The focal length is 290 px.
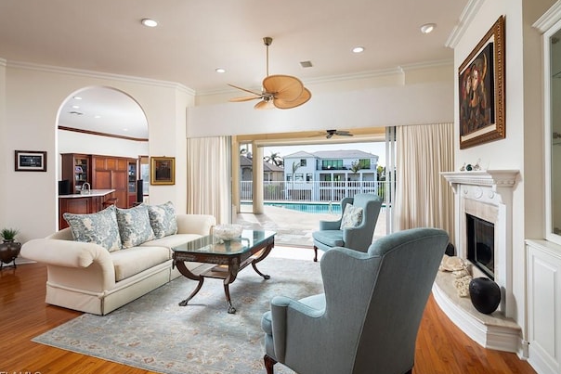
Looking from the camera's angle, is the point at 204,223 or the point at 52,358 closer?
the point at 52,358

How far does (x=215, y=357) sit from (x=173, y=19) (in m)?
3.39

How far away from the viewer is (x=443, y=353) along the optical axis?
7.23 ft

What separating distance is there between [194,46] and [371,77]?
284 cm

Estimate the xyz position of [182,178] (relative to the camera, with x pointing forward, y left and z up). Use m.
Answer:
(5.72, 1.92, 0.16)

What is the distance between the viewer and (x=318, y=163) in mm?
16810

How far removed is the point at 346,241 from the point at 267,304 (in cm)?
142

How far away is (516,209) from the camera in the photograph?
7.44 ft

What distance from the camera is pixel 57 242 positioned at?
274cm

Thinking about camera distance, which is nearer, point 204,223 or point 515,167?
point 515,167

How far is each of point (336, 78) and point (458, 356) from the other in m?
4.29

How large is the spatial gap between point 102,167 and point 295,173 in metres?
9.85

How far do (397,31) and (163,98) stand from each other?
401 centimetres

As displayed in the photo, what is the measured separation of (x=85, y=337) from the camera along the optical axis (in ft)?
7.61

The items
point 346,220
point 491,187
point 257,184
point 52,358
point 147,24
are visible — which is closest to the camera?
point 52,358

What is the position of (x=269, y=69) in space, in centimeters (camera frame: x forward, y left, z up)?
(478, 18, 190)

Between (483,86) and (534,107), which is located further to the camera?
(483,86)

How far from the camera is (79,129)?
8.87m

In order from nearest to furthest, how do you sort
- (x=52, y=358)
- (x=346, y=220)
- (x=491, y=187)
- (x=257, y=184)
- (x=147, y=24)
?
1. (x=52, y=358)
2. (x=491, y=187)
3. (x=147, y=24)
4. (x=346, y=220)
5. (x=257, y=184)

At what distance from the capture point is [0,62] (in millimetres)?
4192

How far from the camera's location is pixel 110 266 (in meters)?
2.74

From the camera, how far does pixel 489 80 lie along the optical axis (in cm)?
270

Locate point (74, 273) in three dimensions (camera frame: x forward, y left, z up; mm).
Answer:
(2771, 1971, -828)
